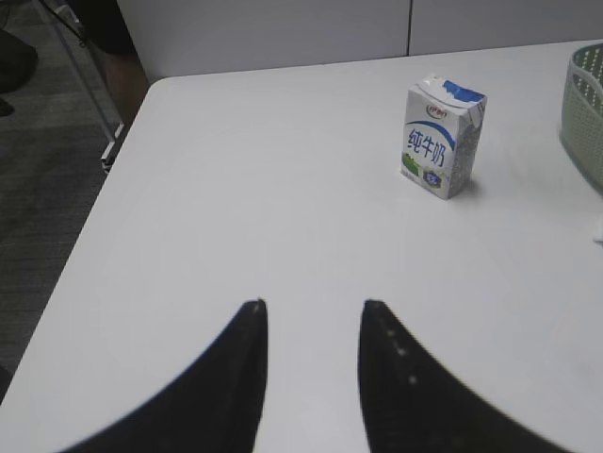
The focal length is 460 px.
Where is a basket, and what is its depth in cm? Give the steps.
Position in the image: (582, 96)
Edge pixels: (581, 48), (581, 171)
Size in the image = 171 - 48 = 123 px
Physical size ≈ 13.3 cm
Distance = focal length × physical size / size in the image = 460 × 13.3 / 123 = 49.7 cm
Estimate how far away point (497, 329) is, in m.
0.39
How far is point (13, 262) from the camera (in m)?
1.41
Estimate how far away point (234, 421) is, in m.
0.08
